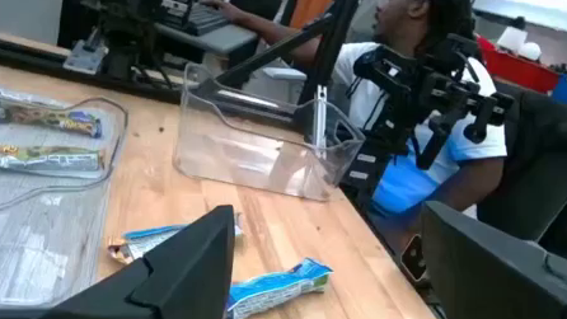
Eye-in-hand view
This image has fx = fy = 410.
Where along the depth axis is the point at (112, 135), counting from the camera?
Roughly 55.9 cm.
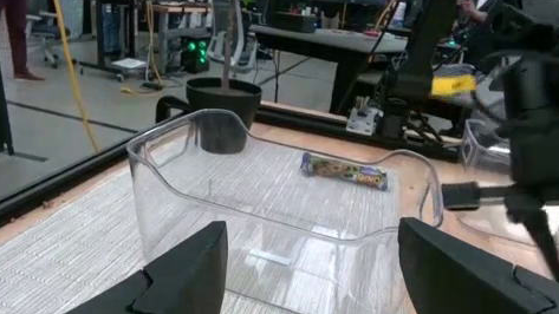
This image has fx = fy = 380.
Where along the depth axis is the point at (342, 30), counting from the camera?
Roughly 145.1 cm.
